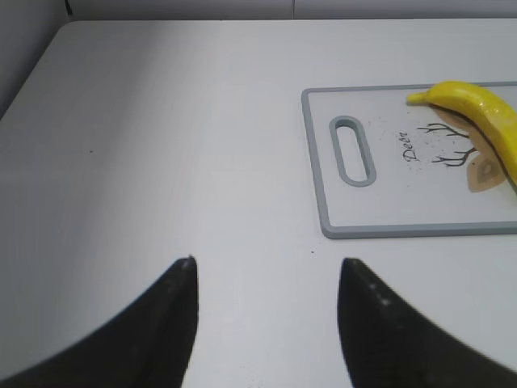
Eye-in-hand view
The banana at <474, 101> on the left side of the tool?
no
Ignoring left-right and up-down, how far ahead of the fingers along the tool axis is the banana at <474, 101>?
36.7 cm
